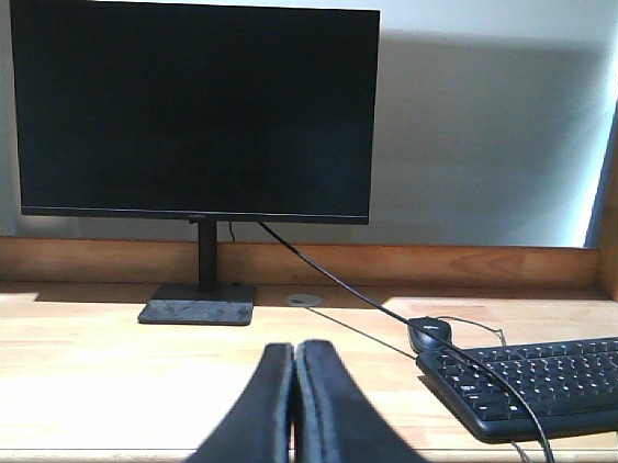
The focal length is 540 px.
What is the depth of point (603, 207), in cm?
106.5
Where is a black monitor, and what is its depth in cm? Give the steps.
Pixel: (193, 110)
Opposite edges: (16, 158), (370, 170)
Span in the image = √((370 − 16)² + (170 − 158)²) = 354 px
Actual span ≈ 52.8 cm
Distance from the camera = focal length × actual span ÷ span in the image = 540 × 52.8 ÷ 354 = 80.5 cm
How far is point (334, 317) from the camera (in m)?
0.883
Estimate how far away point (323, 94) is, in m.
0.814
